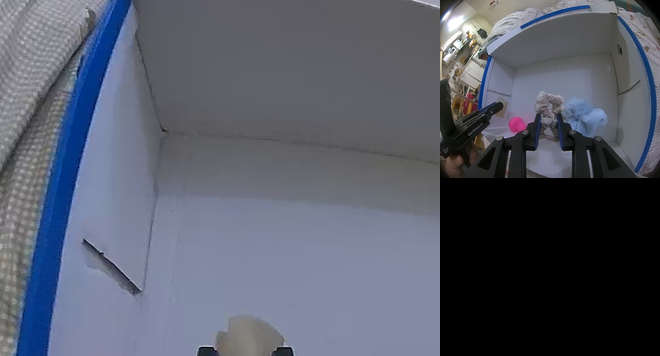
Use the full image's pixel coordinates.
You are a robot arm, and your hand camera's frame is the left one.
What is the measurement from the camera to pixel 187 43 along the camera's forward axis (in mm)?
182

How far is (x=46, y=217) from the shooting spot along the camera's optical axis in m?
0.103

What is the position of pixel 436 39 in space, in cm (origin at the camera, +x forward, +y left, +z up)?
(15.4, -9.9, 7.2)

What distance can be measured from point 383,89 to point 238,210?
110mm

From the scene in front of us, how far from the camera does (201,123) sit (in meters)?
0.242

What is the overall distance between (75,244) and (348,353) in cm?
15.5

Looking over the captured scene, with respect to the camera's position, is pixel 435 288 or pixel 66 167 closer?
pixel 66 167

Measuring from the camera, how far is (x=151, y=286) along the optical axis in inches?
8.26

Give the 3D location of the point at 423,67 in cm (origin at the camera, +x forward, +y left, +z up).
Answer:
(17.2, -10.1, 6.2)

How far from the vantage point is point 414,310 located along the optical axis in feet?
0.640

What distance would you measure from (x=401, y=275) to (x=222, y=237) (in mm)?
110

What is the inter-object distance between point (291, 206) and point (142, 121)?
0.101 metres

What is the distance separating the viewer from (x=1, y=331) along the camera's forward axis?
20.7 cm

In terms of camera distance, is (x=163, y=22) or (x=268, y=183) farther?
(x=268, y=183)

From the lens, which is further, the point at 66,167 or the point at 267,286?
the point at 267,286

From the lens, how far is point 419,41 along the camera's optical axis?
158 millimetres

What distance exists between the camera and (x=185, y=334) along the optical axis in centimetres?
19.5
